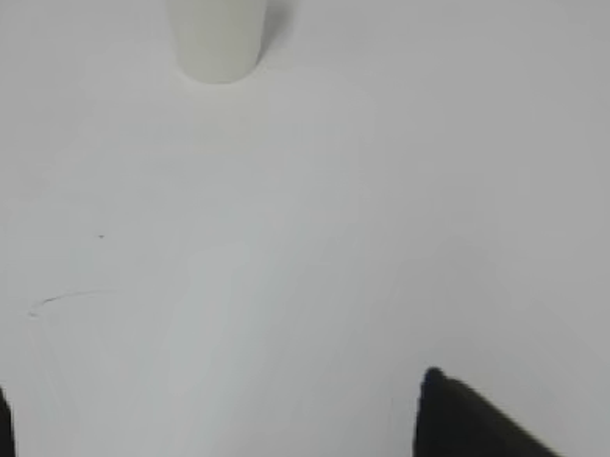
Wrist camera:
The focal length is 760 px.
For the jaws to reach the paper cup at (216, 31), they need to travel 8 mm right, 15 mm up and 359 mm forward.
